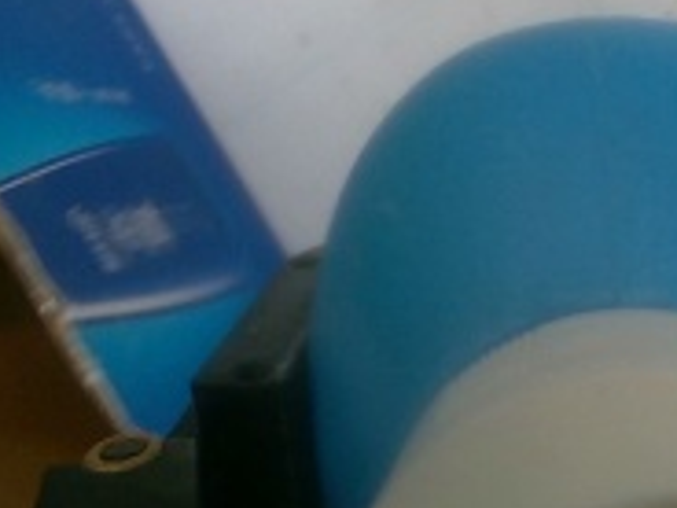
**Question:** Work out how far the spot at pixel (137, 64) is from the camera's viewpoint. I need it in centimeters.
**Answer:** 34.4 centimetres

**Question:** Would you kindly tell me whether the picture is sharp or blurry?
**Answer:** Rather blurry

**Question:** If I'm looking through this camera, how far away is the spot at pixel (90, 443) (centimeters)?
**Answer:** 35.0 centimetres

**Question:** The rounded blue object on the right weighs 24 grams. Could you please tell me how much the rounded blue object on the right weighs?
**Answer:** The rounded blue object on the right weighs 24 grams.

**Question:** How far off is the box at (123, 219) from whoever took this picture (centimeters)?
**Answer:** 27.4 centimetres

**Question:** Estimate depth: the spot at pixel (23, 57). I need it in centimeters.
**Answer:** 27.4 centimetres

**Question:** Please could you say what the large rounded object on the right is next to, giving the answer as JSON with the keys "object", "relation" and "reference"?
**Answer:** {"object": "large rounded object", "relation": "next to", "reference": "black gripper part"}

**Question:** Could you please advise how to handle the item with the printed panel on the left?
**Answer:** Please grip it gently by its edges so that it doesn't get crushed or bent.

